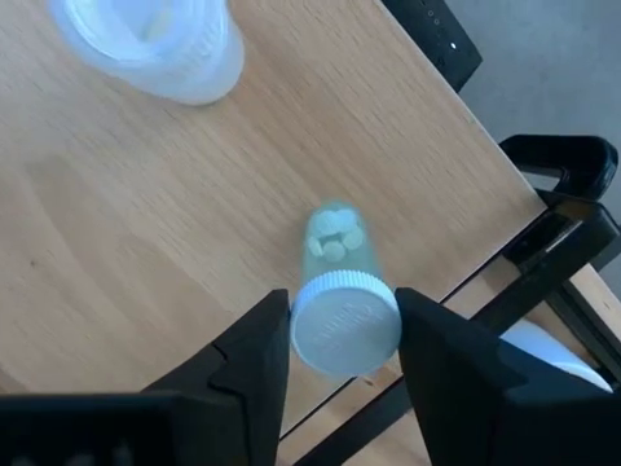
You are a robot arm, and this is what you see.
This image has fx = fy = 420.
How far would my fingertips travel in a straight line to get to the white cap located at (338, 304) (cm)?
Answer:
1.6 cm
